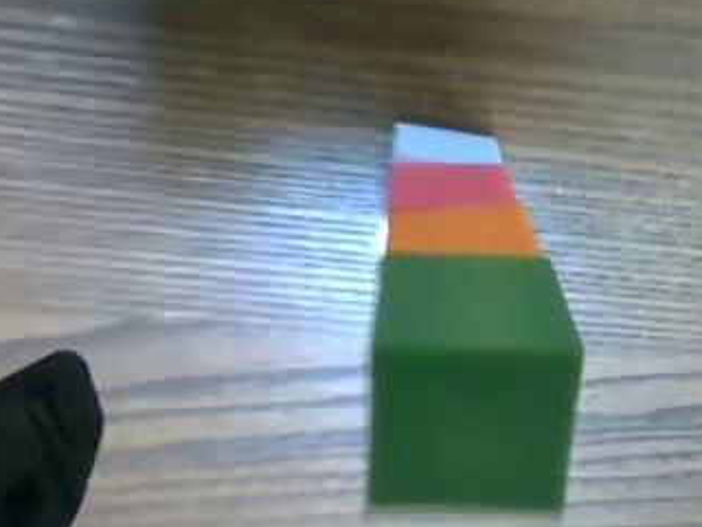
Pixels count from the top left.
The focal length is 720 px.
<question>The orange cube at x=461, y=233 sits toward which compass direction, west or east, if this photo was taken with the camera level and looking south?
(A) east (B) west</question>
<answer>B</answer>
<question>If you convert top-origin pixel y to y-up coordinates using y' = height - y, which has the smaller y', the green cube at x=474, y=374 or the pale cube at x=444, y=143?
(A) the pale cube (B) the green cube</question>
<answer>B</answer>
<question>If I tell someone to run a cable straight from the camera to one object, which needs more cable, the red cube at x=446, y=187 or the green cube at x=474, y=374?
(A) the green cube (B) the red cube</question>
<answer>B</answer>
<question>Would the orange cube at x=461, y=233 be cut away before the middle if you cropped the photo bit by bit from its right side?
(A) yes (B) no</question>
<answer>A</answer>
